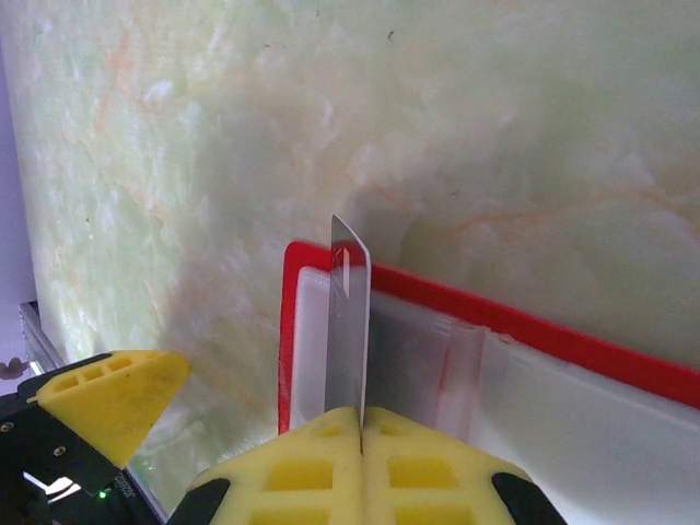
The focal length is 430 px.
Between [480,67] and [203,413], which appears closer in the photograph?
[480,67]

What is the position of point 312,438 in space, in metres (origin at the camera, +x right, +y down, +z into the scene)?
(-0.007, 0.032, 0.077)

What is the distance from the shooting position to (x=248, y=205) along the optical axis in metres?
0.161

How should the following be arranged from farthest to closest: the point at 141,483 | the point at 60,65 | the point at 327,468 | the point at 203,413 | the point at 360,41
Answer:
1. the point at 141,483
2. the point at 60,65
3. the point at 203,413
4. the point at 360,41
5. the point at 327,468

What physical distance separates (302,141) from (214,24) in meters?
0.064

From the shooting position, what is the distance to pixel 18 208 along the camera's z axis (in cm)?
48.1

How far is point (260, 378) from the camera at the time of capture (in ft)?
0.580

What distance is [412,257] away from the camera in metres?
0.115

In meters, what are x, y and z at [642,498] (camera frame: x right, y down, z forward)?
(0.057, 0.047, 0.084)

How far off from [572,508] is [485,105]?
9.2 centimetres

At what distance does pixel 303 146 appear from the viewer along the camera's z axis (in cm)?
13.5

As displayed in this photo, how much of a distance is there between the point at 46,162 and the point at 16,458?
0.251 metres

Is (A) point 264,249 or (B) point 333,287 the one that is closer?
(B) point 333,287

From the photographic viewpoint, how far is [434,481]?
7.2cm

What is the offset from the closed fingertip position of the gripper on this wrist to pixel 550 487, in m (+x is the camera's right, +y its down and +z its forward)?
(0.044, 0.015, 0.004)

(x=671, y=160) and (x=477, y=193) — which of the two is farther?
(x=477, y=193)

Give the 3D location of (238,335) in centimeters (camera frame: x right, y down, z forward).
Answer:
(-4.9, 3.1, 18.2)

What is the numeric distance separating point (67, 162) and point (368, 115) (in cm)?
28.0

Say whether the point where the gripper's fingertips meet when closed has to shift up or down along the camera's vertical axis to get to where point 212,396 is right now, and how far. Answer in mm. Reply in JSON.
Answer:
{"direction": "down", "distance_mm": 30}

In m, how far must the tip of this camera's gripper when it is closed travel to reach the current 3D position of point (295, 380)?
0.066

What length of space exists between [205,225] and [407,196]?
10.8 centimetres

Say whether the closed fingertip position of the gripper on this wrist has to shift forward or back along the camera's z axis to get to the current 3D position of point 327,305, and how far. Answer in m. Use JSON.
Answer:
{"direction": "forward", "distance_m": 0.044}

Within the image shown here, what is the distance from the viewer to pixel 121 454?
8.20 inches

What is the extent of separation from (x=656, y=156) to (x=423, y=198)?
0.163ft

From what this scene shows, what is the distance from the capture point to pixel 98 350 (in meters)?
0.332

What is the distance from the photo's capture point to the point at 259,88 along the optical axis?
14.5cm

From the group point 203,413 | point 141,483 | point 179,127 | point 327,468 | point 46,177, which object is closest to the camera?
point 327,468
